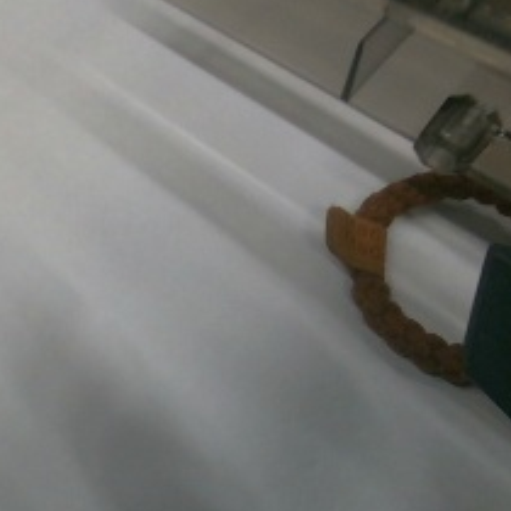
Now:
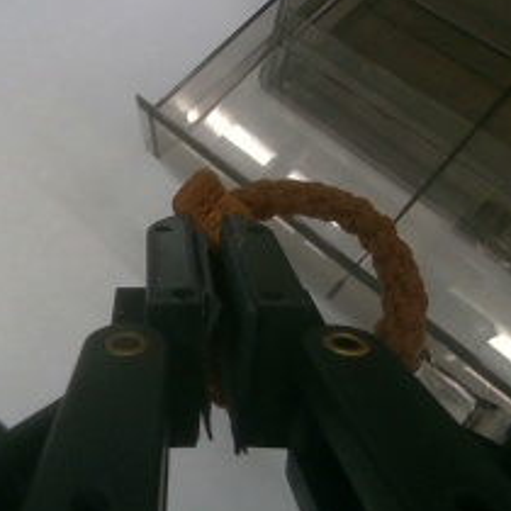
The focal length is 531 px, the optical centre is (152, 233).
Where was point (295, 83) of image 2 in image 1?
out of view
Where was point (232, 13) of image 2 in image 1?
out of view
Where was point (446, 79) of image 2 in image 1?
out of view
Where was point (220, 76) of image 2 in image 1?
out of view
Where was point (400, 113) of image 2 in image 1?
out of view
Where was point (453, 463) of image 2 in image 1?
on the gripper
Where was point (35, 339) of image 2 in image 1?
out of view
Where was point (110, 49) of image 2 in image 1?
out of view
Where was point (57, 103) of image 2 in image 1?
out of view
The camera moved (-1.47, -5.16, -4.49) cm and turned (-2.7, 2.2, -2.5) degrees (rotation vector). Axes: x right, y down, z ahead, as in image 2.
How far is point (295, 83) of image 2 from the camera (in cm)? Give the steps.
In image 1: out of view, so can't triangulate
Depth by eye ≈ 21.4 cm
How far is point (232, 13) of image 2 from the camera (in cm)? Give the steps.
In image 1: out of view, so can't triangulate
Depth by eye ≈ 25.2 cm
